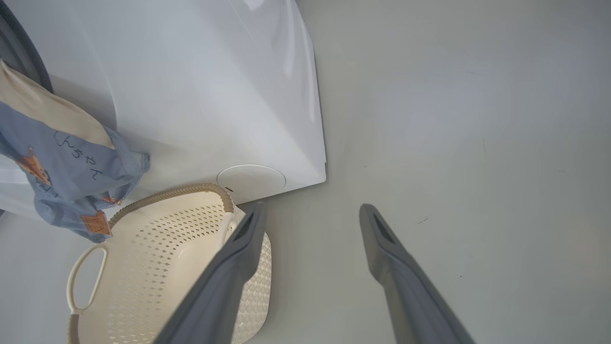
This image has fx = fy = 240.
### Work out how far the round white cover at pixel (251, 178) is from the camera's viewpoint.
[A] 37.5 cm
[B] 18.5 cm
A

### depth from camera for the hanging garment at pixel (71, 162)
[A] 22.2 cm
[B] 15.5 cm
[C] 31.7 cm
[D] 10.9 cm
A

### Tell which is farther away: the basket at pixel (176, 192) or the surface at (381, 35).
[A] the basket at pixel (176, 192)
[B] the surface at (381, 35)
B

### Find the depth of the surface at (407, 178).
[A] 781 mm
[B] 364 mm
B

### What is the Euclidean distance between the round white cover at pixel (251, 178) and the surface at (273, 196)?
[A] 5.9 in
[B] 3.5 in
B

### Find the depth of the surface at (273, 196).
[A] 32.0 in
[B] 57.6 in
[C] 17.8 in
C

